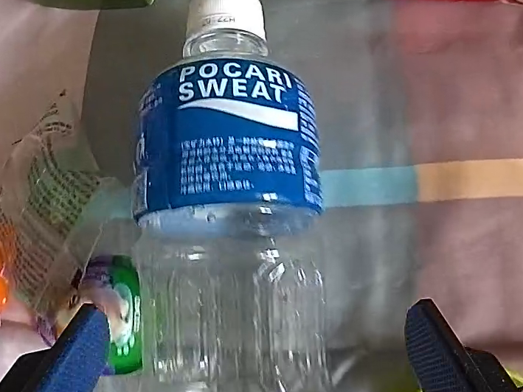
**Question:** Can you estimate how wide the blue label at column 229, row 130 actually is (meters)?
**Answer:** 0.06 m

